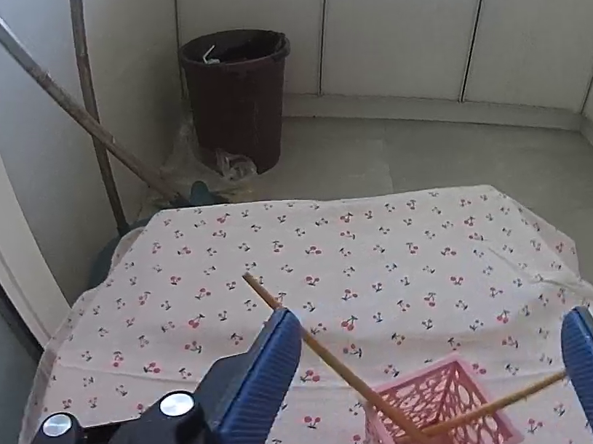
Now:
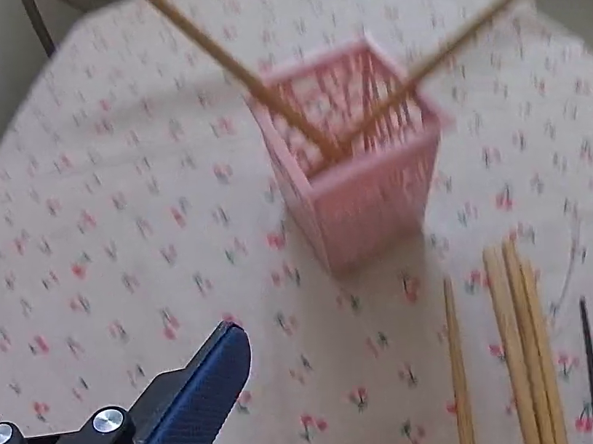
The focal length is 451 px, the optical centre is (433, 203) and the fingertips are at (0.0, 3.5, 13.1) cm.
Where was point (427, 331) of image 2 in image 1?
out of view
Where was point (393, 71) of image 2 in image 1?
[476, 388]
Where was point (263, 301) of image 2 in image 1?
out of view
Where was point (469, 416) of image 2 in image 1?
out of view
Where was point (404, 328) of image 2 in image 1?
out of view
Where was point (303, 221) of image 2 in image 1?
out of view
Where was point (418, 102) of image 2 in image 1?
[496, 419]
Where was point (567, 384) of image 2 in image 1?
out of view
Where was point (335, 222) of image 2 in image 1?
out of view
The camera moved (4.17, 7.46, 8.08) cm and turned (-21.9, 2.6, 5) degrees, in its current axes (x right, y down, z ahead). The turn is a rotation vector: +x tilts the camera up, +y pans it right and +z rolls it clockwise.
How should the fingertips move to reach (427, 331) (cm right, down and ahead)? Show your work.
Match in image 1: out of view, so can't triangulate
Depth ≈ 25.4 cm
Right of the camera ≈ -0.3 cm
Down from the camera ≈ 7.4 cm
From the fingertips = (right, down, depth) − fingertips = (-0.3, 7.4, 25.4) − (0.0, 3.5, 13.1) = (-0.3, 3.9, 12.3) cm
Would closing now pinch that exact spot? no
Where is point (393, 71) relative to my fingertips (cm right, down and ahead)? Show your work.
Match in image 1: (476, 388)
Lens distortion: too large to triangulate
Depth ≈ 22.1 cm
Right of the camera ≈ -2.0 cm
Down from the camera ≈ -6.7 cm
From the fingertips = (right, down, depth) − fingertips = (-2.0, -6.7, 22.1) − (0.0, 3.5, 13.1) = (-2.0, -10.2, 9.0) cm
Would closing now pinch that exact spot? no
